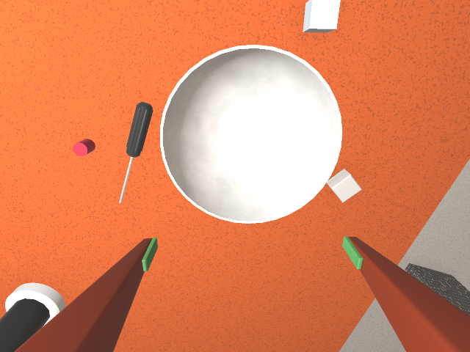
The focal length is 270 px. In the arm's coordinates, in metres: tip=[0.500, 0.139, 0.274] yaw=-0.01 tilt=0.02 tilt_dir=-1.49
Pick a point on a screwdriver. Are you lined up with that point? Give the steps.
Screwdriver: at (137, 135)
Spot straight below the gripper: (238, 134)
Offset right in the image ≈ -0.131 m
Offset up in the image ≈ 0.003 m
Image right, in the arm's axes = (cos(yaw), sin(yaw)) = (cos(-0.01), sin(-0.01)) = (1.000, -0.010)
Image up, in the arm's axes = (-sin(yaw), cos(yaw)) = (0.010, 1.000)
Move = offset right × image right + offset up × image up = -0.131 × (1.000, -0.010) + 0.003 × (0.010, 1.000) = (-0.131, 0.004) m
Target = tip + move = (0.500, 0.139) + (-0.131, 0.004) = (0.369, 0.143) m
Length of the move = √((-0.131)² + 0.004²) = 0.131 m
Lined up (within 0.02 m)? 0.131 ≥ 0.02, so no
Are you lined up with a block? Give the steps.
Block: at (344, 185)
Spot straight below the gripper: (238, 134)
Offset right in the image ≈ 0.145 m
Offset up in the image ≈ -0.068 m
Image right, in the arm's axes = (cos(yaw), sin(yaw)) = (cos(-0.01), sin(-0.01)) = (1.000, -0.010)
Image up, in the arm's axes = (-sin(yaw), cos(yaw)) = (0.010, 1.000)
Move = offset right × image right + offset up × image up = 0.145 × (1.000, -0.010) + (-0.068) × (0.010, 1.000) = (0.144, -0.069) m
Target = tip + move = (0.500, 0.139) + (0.144, -0.069) = (0.644, 0.070) m
Length of the move = √(0.144² + (-0.069)²) = 0.160 m
Lined up (within 0.02 m)? 0.160 ≥ 0.02, so no
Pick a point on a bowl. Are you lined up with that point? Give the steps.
Bowl: at (250, 133)
Spot straight below the gripper: (238, 134)
Offset right in the image ≈ 0.016 m
Offset up in the image ≈ 0.001 m
Image right, in the arm's axes = (cos(yaw), sin(yaw)) = (cos(-0.01), sin(-0.01)) = (1.000, -0.010)
Image up, in the arm's axes = (-sin(yaw), cos(yaw)) = (0.010, 1.000)
Move = offset right × image right + offset up × image up = 0.016 × (1.000, -0.010) + 0.001 × (0.010, 1.000) = (0.016, 0.001) m
Target = tip + move = (0.500, 0.139) + (0.016, 0.001) = (0.516, 0.140) m
Length of the move = √(0.016² + 0.001²) = 0.016 m
Lined up (within 0.02 m)? 0.016 < 0.02, so yes
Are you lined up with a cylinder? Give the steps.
Cylinder: at (84, 147)
Spot straight below the gripper: (238, 134)
Offset right in the image ≈ -0.203 m
Offset up in the image ≈ -0.013 m
Image right, in the arm's axes = (cos(yaw), sin(yaw)) = (cos(-0.01), sin(-0.01)) = (1.000, -0.010)
Image up, in the arm's axes = (-sin(yaw), cos(yaw)) = (0.010, 1.000)
Move = offset right × image right + offset up × image up = -0.203 × (1.000, -0.010) + (-0.013) × (0.010, 1.000) = (-0.203, -0.011) m
Target = tip + move = (0.500, 0.139) + (-0.203, -0.011) = (0.297, 0.128) m
Length of the move = √((-0.203)² + (-0.011)²) = 0.203 m
Lined up (within 0.02 m)? 0.203 ≥ 0.02, so no
